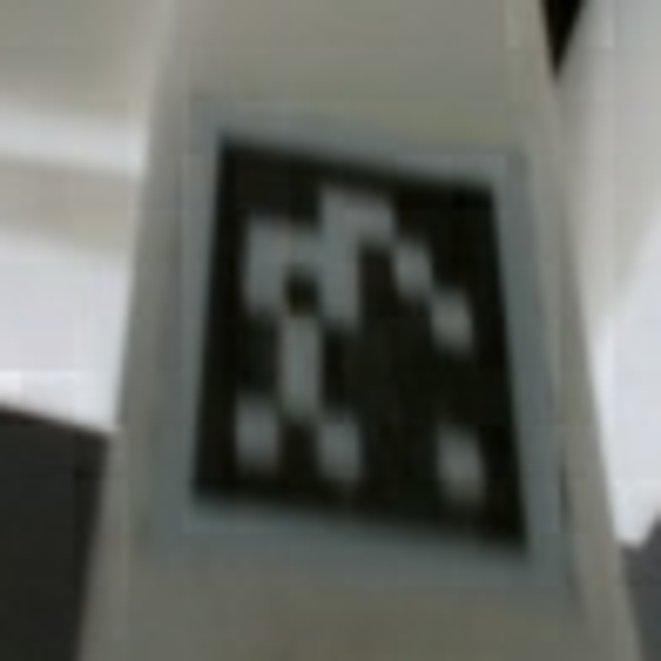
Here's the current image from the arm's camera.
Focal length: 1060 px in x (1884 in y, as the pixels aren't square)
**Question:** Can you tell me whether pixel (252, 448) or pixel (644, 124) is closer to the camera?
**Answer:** pixel (252, 448)

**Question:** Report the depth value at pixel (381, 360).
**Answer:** about 6.7cm

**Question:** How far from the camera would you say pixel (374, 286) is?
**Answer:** about 7.0cm

